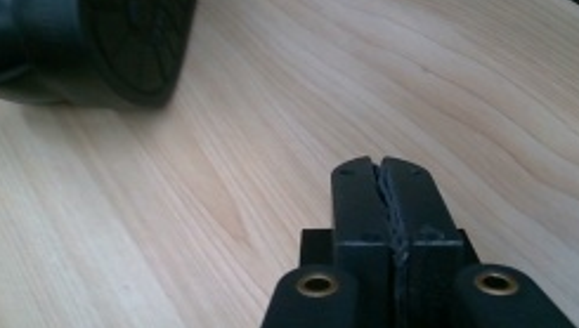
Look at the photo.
<question>Give the depth of the spot at pixel (197, 267) relative to the camera. [centimeters]</question>
<answer>22.0 cm.</answer>
<question>how much further is the spot at pixel (199, 74) than the spot at pixel (395, 248) from the cam
[centimeters]</question>
<answer>18.8 cm.</answer>
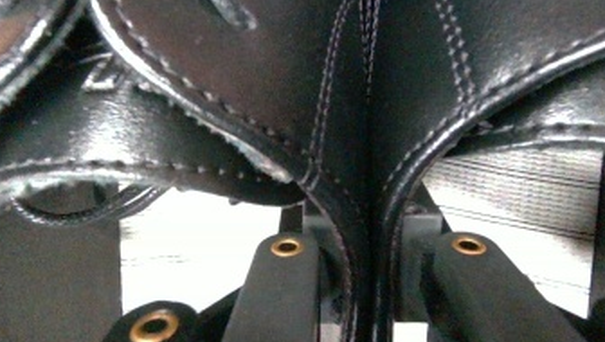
<question>Give the depth of the spot at pixel (474, 283) relative to the camera. [centimeters]</question>
<answer>6.2 cm.</answer>
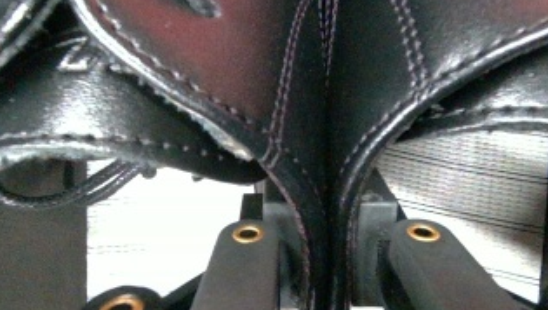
<question>Give the depth of the spot at pixel (209, 281) relative to the camera. [centimeters]</question>
<answer>6.3 cm.</answer>
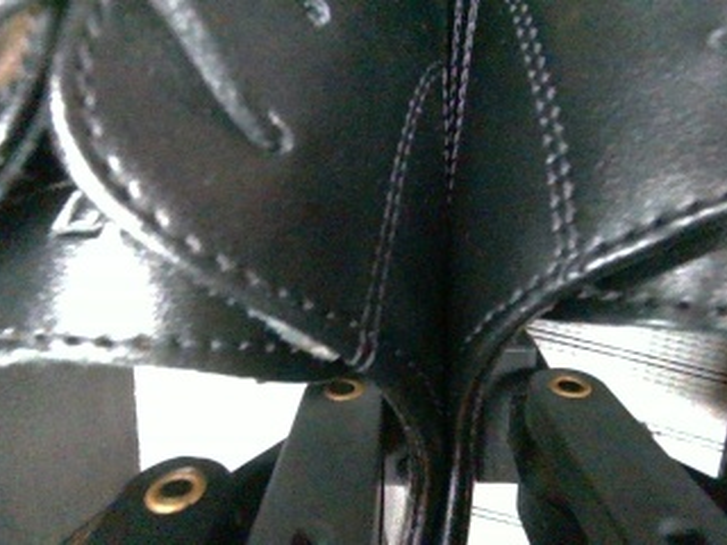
<question>Give the depth of the spot at pixel (641, 468) relative to the camera. [centimeters]</question>
<answer>5.5 cm.</answer>
